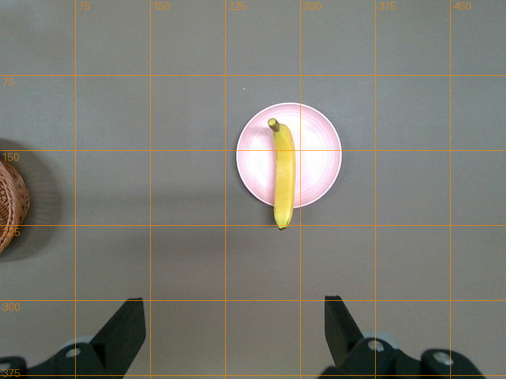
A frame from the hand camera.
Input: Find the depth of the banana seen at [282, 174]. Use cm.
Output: 54.5 cm.
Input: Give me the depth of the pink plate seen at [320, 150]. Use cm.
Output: 58.1 cm.
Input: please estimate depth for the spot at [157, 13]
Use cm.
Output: 56.1 cm.
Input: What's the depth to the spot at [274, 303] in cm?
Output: 63.3 cm.
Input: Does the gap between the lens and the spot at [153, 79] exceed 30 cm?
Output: Yep.
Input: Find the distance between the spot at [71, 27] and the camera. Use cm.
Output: 56.7 cm.
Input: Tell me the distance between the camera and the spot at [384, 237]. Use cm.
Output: 61.1 cm.
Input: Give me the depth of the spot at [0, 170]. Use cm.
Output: 53.3 cm.
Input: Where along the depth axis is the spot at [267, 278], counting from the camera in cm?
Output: 62.6 cm.
